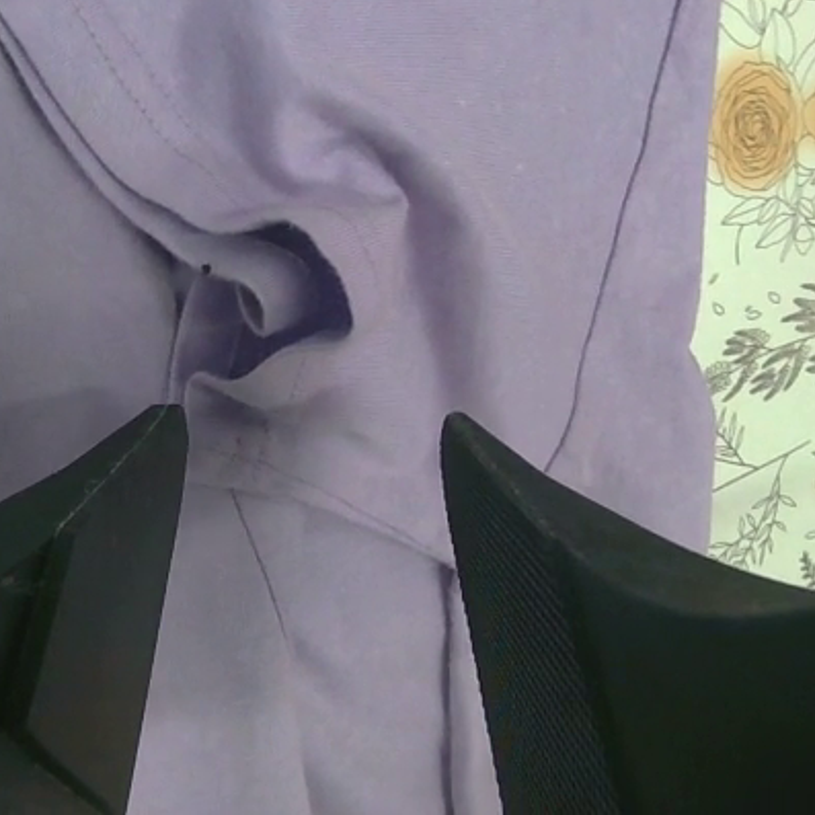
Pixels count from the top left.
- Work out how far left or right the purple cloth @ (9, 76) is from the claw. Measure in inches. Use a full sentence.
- The left/right displacement of the purple cloth @ (9, 76) relative to the tool tip is 2.1 in left.
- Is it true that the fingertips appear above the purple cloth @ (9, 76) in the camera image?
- No.
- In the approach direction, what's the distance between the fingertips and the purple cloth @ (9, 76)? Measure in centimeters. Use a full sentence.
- The purple cloth @ (9, 76) lies ahead of the gripper tips, along the gripper axis, by 4.6 cm.
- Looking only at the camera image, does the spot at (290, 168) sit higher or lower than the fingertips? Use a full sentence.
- The spot at (290, 168) is higher in the camera image.
